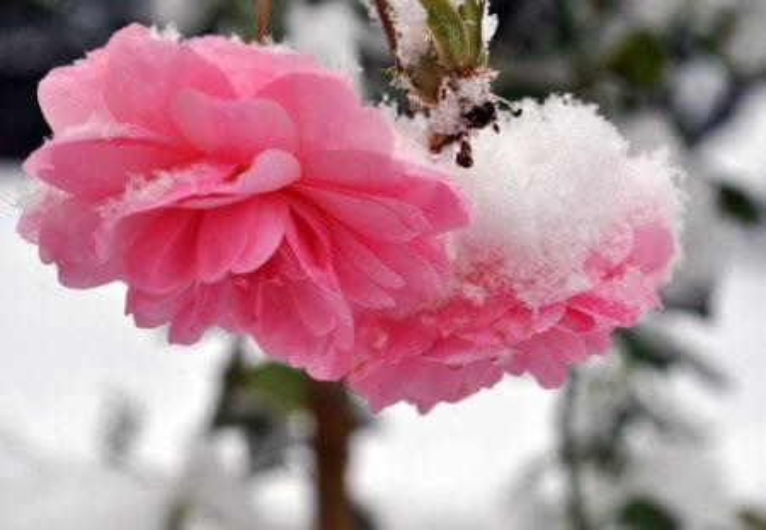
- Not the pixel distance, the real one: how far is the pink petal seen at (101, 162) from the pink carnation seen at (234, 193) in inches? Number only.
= 0.9
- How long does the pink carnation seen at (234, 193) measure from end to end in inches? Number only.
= 2.8
